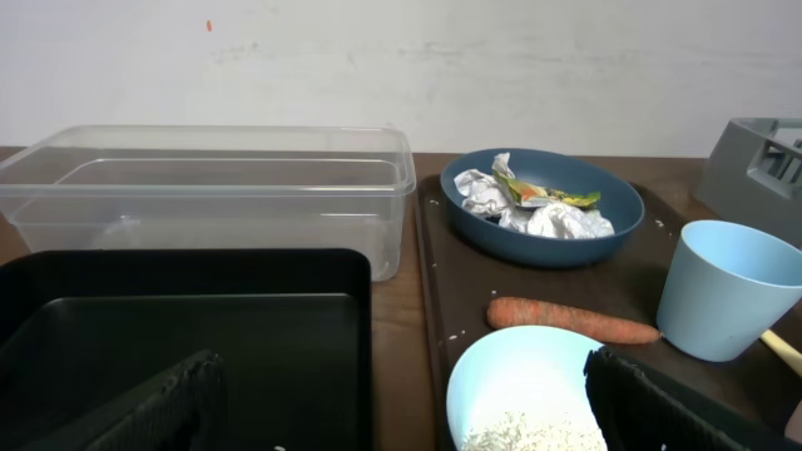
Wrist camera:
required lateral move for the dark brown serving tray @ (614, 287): Right
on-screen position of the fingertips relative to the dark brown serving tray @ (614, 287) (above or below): Below
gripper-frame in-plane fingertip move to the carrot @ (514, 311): Right: 0.08 m, down: 0.12 m
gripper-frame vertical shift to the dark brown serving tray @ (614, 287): Down: 0.14 m
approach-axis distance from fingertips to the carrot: 0.18 m
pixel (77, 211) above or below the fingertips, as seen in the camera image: Above
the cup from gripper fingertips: 0.26 m
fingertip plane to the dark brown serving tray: 0.23 m
